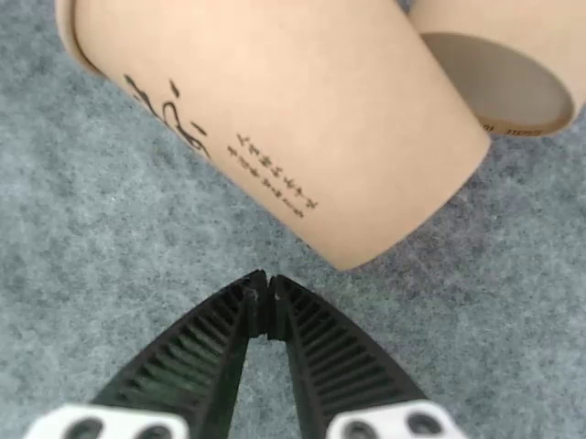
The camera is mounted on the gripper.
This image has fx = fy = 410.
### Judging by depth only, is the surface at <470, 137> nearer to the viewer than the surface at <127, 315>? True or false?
true

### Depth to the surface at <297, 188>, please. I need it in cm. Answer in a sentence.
The surface at <297, 188> lies at roughly 8.6 cm from the camera.

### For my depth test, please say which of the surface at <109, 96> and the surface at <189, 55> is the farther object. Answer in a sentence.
Looking at the surface at <109, 96> and the surface at <189, 55>, the one further back is the surface at <109, 96>.

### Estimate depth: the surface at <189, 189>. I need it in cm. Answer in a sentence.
The distance between the camera and the surface at <189, 189> comes out to 13.7 cm.

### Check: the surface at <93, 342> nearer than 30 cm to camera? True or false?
true

